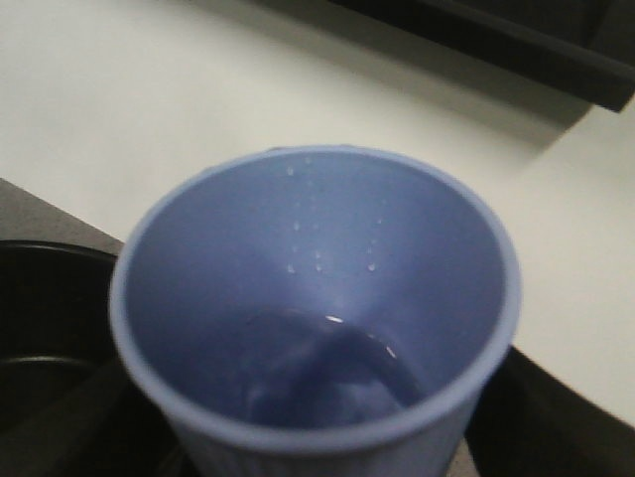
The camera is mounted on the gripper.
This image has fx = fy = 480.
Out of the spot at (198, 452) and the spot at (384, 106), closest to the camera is the spot at (198, 452).
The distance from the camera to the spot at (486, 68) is 15 inches.
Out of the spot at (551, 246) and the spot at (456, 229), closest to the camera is the spot at (456, 229).
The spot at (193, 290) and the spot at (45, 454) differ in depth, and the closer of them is the spot at (45, 454).
